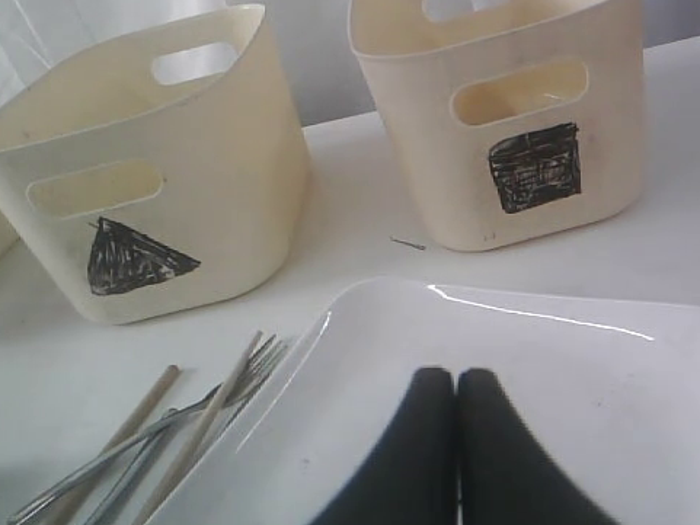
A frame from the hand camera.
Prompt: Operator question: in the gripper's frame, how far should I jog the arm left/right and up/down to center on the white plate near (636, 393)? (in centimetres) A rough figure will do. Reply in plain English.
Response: The gripper should go 8 centimeters to the right and 10 centimeters down.

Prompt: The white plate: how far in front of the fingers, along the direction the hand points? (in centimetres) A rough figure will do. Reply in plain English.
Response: Roughly 16 centimeters.

